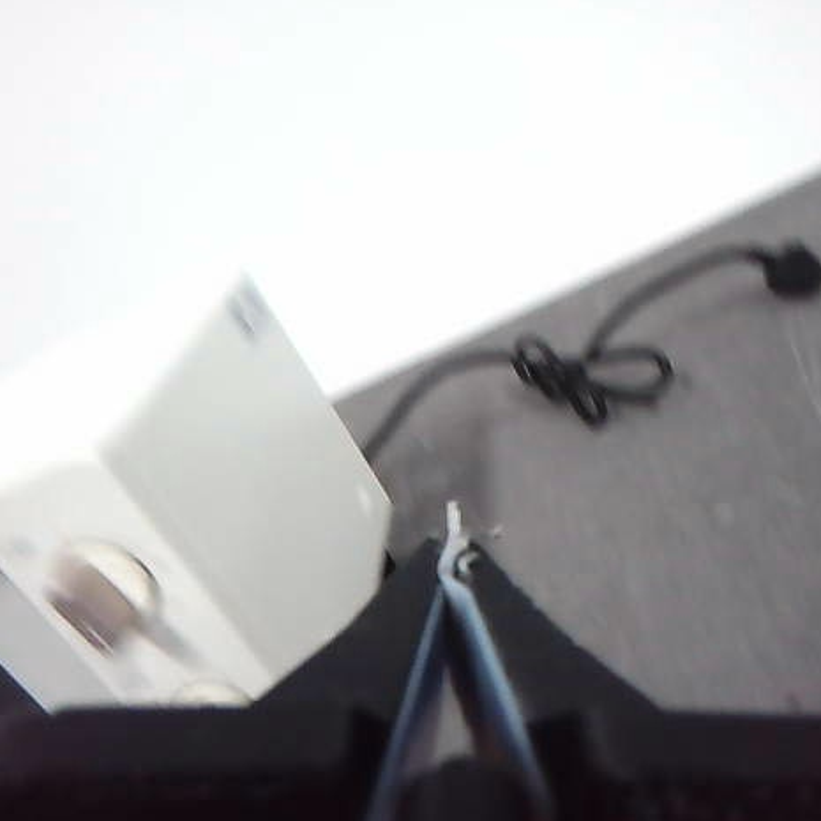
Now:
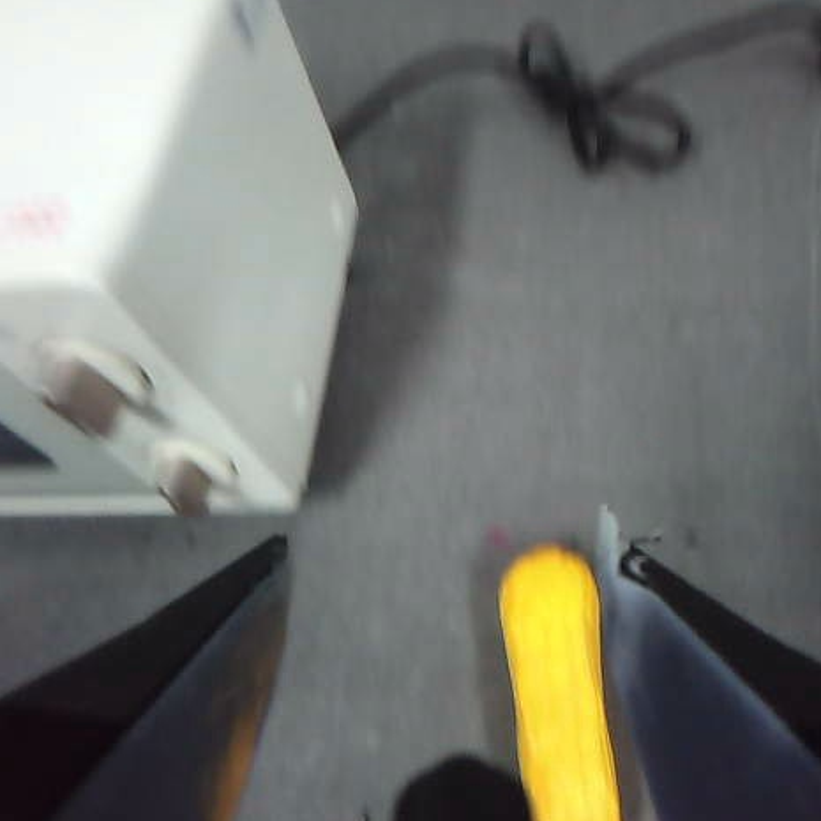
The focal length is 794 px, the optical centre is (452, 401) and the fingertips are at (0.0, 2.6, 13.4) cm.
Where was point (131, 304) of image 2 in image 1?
[126, 475]
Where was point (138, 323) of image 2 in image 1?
[136, 502]
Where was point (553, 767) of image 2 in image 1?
out of view
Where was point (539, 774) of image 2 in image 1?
out of view
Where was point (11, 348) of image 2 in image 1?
[30, 568]
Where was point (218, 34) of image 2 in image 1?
[217, 321]
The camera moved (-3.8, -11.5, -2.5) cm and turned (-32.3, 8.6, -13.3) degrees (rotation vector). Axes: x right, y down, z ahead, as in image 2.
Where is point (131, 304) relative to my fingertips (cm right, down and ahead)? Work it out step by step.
Match in image 1: (126, 475)
Lens distortion: small
With the camera's turn undone = (126, 475) rotated by (32.3, -8.6, 13.3) degrees = (-41, -136)
Disparity in y = -136 - 304 = -440 px
Pixels from centre = -136 - 401 = -537 px
Depth = (focal length * move down - pixels from centre * move ahead) / disparity = (794 * (-11.5) - (-537) * (-2.5)) / (-440) = (-9131 - 1342.5) / (-440) = -10473.5 / (-440) = 23.8 cm
Right of the camera = (x - centre x) * depth / focal length = (131 - 452) * 23.8 / 794 = -9.6 cm
Down from the camera = (y - centre y) * depth / focal length = (304 - 401) * 23.8 / 794 = -2.9 cm
From the fingertips = (right, down, depth) - fingertips = (-9.6, -2.9, 23.8) - (0.0, 2.6, 13.4) = (-9.6, -5.5, 10.4) cm
Between the fingers? no
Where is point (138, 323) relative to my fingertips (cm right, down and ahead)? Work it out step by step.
Match in image 1: (136, 502)
Lens distortion: small
With the camera's turn undone = (136, 502) rotated by (32.3, -8.6, 13.3) degrees = (-26, -93)
Disparity in y = -93 - 323 = -416 px
Pixels from centre = -93 - 401 = -494 px
Depth = (focal length * move down - pixels from centre * move ahead) / disparity = (794 * (-11.5) - (-494) * (-2.5)) / (-416) = (-9131 - 1235) / (-416) = -10366 / (-416) = 24.9 cm
Right of the camera = (x - centre x) * depth / focal length = (138 - 452) * 24.9 / 794 = -9.8 cm
Down from the camera = (y - centre y) * depth / focal length = (323 - 401) * 24.9 / 794 = -2.4 cm
From the fingertips = (right, down, depth) - fingertips = (-9.8, -2.4, 24.9) - (0.0, 2.6, 13.4) = (-9.8, -5.0, 11.5) cm
Between the fingers? no
